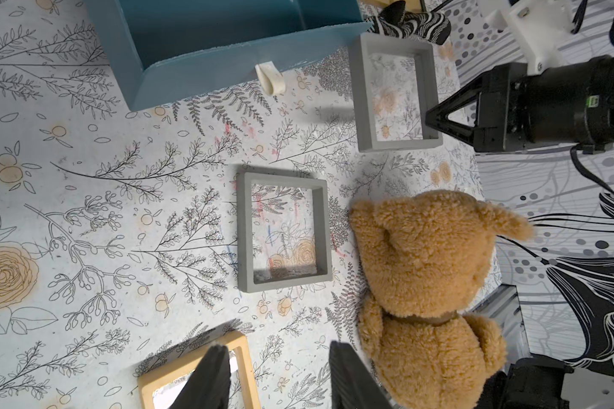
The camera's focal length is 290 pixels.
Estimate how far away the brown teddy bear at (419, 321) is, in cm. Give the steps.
Real size ≈ 23.8 cm
Endpoints: (401, 404), (449, 190)
Apparent size = √((449 - 401)² + (404 - 190)²) = 219 px
Distance = focal length × real size / apparent size = 290 × 23.8 / 219 = 31.5 cm
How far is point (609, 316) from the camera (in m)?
0.553
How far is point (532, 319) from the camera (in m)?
0.650
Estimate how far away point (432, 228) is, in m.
0.309
